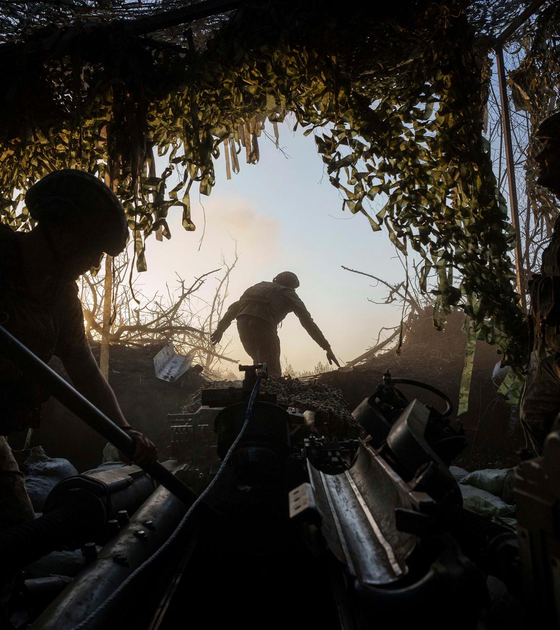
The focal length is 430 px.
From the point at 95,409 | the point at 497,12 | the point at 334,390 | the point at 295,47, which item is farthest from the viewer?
the point at 334,390

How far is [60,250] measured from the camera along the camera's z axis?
2.31 metres

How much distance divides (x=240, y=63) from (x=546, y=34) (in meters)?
2.77

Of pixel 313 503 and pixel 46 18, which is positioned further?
pixel 46 18

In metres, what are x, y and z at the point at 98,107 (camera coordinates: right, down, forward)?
(-1.25, -1.43, 2.99)

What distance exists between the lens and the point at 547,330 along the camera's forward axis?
263 cm

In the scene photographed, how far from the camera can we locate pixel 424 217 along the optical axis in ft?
10.1

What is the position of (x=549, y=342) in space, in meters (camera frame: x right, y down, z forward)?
(1.63, 0.17, 2.63)

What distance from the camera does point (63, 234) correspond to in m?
2.30

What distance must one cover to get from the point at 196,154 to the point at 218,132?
0.42 meters

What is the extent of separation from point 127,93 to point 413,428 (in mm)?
2824

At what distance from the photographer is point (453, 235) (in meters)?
2.98

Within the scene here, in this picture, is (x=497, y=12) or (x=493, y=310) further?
(x=497, y=12)

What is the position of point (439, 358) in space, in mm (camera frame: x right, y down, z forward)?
(3738, 1030, 10141)

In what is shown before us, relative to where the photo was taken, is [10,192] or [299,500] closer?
[299,500]

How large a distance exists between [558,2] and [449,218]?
204 cm

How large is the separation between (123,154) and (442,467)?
2.80 metres

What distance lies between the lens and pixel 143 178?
3039mm

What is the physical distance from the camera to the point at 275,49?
2832mm

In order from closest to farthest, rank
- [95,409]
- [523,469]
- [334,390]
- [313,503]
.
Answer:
[523,469] → [313,503] → [95,409] → [334,390]

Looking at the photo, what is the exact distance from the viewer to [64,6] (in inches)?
129

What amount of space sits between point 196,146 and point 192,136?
0.36 ft

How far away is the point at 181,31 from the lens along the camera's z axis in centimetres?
329
